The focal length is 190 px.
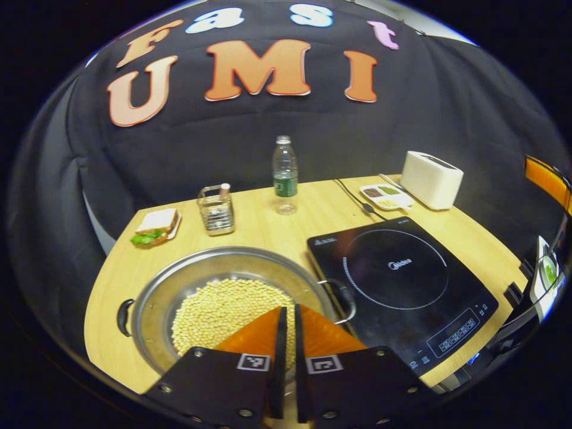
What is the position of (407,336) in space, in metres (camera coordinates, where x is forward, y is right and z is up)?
(0.160, 0.157, -0.179)

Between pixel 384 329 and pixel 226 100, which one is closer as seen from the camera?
pixel 384 329

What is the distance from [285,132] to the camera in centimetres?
66.5

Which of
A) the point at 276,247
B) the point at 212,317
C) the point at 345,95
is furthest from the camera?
the point at 345,95

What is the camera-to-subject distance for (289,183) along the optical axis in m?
0.495

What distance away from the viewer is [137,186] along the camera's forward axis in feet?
2.142

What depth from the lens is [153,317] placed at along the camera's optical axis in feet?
0.684

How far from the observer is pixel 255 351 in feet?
0.248

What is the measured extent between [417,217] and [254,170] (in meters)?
0.625

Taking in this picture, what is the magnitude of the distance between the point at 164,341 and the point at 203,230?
348 millimetres

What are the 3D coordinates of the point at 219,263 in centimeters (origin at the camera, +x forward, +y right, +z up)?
(31.0, -11.7, -9.7)

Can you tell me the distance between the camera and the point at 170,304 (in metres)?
0.255

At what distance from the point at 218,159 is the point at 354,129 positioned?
0.570 m

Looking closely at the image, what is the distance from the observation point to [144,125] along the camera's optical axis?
496mm

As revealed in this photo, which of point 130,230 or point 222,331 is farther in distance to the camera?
point 130,230

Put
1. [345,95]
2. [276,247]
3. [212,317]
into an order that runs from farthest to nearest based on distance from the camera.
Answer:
[345,95] → [276,247] → [212,317]

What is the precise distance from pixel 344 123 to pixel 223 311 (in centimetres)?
78.9

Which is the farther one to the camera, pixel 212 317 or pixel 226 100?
pixel 226 100

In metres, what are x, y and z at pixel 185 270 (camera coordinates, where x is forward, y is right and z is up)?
(0.286, -0.177, -0.110)

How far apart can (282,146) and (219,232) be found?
0.293 metres

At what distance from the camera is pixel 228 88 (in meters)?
0.511

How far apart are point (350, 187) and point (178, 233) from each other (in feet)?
2.014

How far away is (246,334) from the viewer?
9.5 cm
